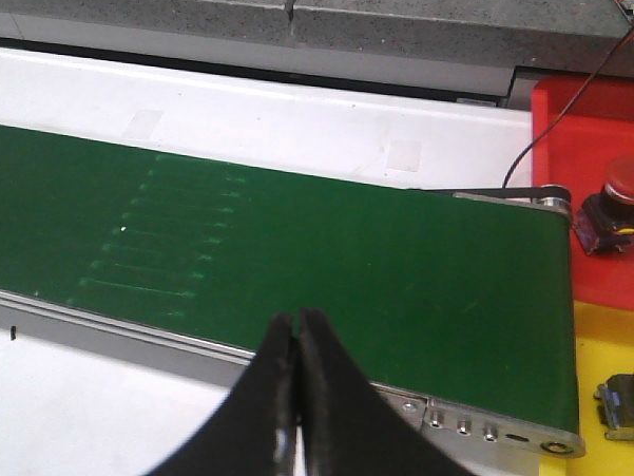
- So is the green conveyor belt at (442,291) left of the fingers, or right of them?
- In the photo, the green conveyor belt at (442,291) is found to the right of the gripper.
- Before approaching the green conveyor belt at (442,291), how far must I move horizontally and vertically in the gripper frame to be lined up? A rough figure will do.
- To line the gripper up with the green conveyor belt at (442,291) in its own frame, it should move 0.09 m right and 0.09 m down.
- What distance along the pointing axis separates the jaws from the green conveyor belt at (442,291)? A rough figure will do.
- In the pointing direction, the distance still to close between the jaws and the green conveyor belt at (442,291) is 0.19 m.
